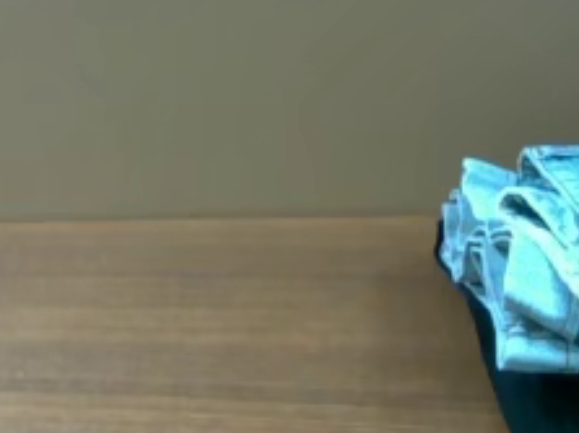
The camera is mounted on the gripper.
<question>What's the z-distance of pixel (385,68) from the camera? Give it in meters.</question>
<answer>Pixel (385,68) sits about 0.59 m away.</answer>
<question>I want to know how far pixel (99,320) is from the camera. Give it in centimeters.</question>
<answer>Maybe 53 cm.</answer>
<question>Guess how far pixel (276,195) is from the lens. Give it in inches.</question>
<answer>25 in from the camera.</answer>
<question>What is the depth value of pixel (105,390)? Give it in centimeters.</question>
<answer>46 cm.</answer>
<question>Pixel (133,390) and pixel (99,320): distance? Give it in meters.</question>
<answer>roughly 0.09 m</answer>
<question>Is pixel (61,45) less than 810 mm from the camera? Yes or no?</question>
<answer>yes</answer>
